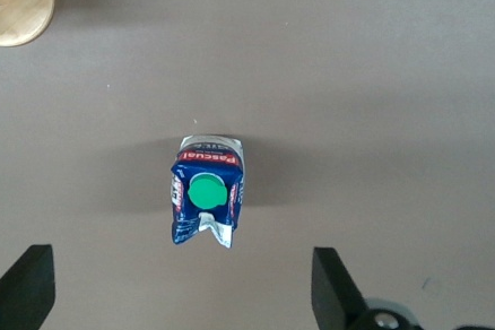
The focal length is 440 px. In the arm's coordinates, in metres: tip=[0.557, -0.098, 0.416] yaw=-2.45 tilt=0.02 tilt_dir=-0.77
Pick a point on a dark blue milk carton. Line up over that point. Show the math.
Dark blue milk carton: pixel (208, 170)
Going straight down, the gripper lands at: (201, 154)
Gap right in the image ≈ 0.007 m
Gap up in the image ≈ -0.011 m
Image right, in the arm's axes = (cos(yaw), sin(yaw)) = (cos(-2.45), sin(-2.45)) = (-0.770, -0.638)
Image up, in the arm's axes = (-sin(yaw), cos(yaw)) = (0.638, -0.770)
Move = gap right × image right + gap up × image up = 0.007 × (-0.770, -0.638) + (-0.011) × (0.638, -0.770) = (-0.012, 0.004) m
Goal = tip + move = (0.557, -0.098) + (-0.012, 0.004) = (0.545, -0.094) m
Length of the move = √((-0.012)² + 0.004²) = 0.013 m
Lined up already (within 0.02 m)? 0.013 < 0.02, so yes
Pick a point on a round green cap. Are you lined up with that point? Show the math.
Round green cap: pixel (208, 192)
Going straight down, the gripper lands at: (201, 154)
Gap right in the image ≈ 0.006 m
Gap up in the image ≈ -0.030 m
Image right, in the arm's axes = (cos(yaw), sin(yaw)) = (cos(-2.45), sin(-2.45)) = (-0.770, -0.638)
Image up, in the arm's axes = (-sin(yaw), cos(yaw)) = (0.638, -0.770)
Move = gap right × image right + gap up × image up = 0.006 × (-0.770, -0.638) + (-0.030) × (0.638, -0.770) = (-0.024, 0.019) m
Goal = tip + move = (0.557, -0.098) + (-0.024, 0.019) = (0.533, -0.079) m
Length of the move = √((-0.024)² + 0.019²) = 0.031 m
Lined up (within 0.02 m)? 0.031 ≥ 0.02, so no
